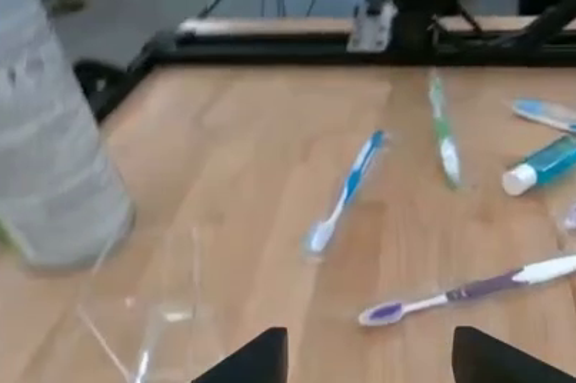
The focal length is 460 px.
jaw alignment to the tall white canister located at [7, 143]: 22 cm left, 3 cm up
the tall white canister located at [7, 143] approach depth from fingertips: 21 cm
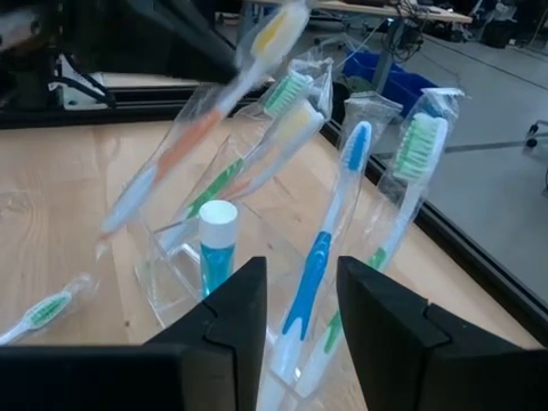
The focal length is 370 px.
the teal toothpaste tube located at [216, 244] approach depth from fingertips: 10 cm
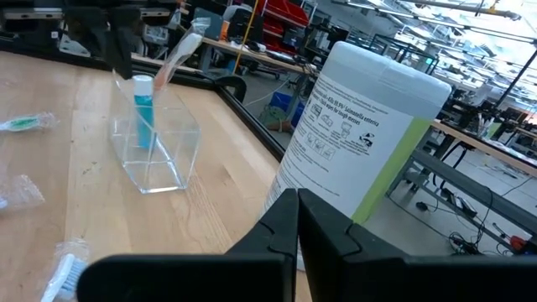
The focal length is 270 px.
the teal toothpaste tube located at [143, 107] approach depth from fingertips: 22 cm
